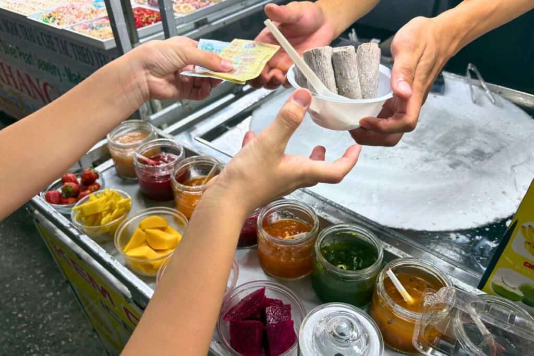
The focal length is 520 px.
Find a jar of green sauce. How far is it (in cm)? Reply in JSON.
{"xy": [347, 264], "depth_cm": 63.2}
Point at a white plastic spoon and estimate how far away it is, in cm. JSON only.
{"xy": [301, 63], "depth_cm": 60.9}
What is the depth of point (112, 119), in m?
0.70
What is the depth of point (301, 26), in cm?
79.9
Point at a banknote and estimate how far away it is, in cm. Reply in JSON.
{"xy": [240, 59], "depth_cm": 71.3}
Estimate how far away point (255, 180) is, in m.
0.54
